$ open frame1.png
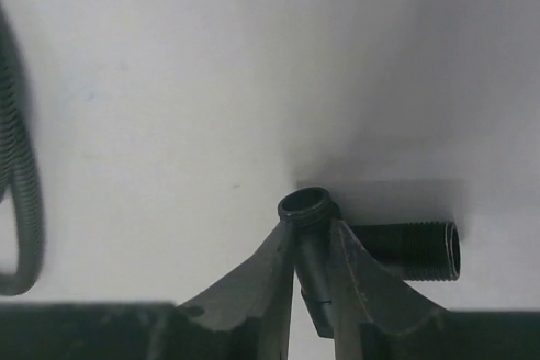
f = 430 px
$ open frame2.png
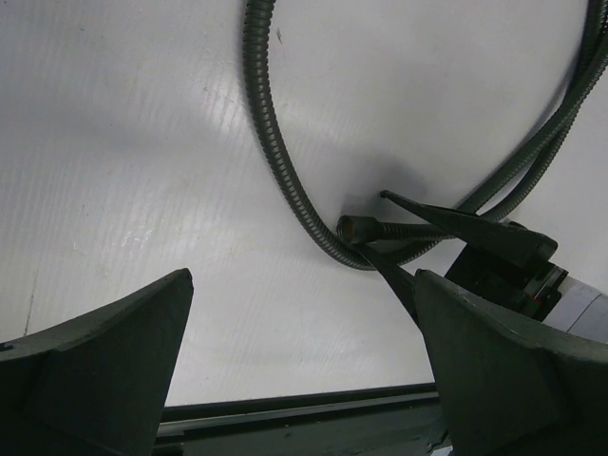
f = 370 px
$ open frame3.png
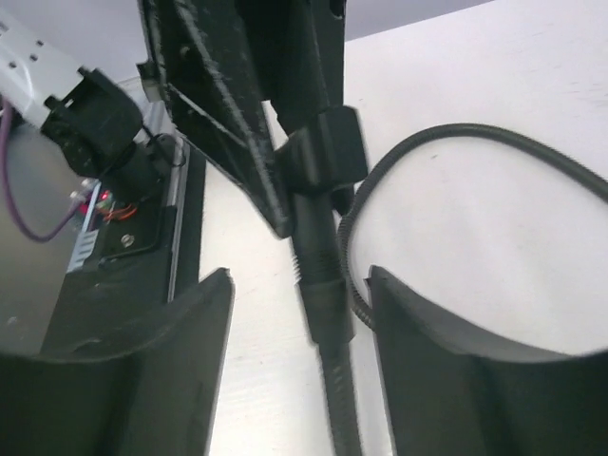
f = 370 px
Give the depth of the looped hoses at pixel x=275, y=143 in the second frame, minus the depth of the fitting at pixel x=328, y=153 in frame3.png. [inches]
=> 3.8 inches
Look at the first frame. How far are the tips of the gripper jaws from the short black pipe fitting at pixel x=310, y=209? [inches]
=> 0.5 inches
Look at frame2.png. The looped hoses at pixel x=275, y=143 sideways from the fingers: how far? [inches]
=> 0.7 inches to the left
